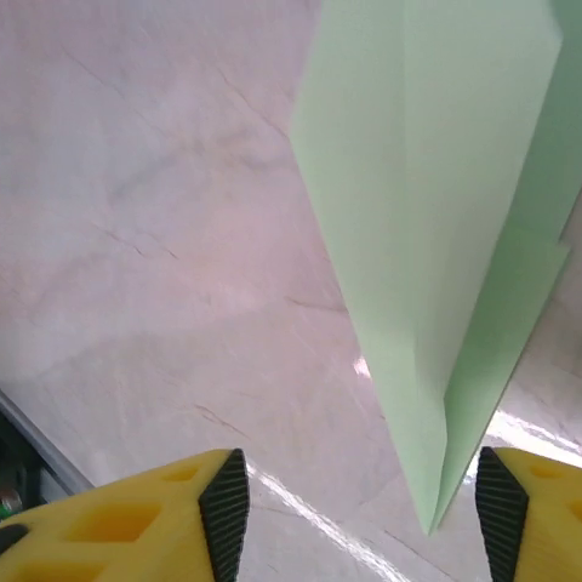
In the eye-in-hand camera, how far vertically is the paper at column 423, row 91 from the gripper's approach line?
In the wrist view, the vertical jog that puts the tool tip in line with the paper at column 423, row 91 is 0.064 metres up.
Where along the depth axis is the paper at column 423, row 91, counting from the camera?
From the lens, the paper at column 423, row 91 is about 0.132 metres away.
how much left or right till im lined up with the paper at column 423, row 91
Lining my fingers up with the paper at column 423, row 91 takes a sideways move of 0.017 metres to the right.
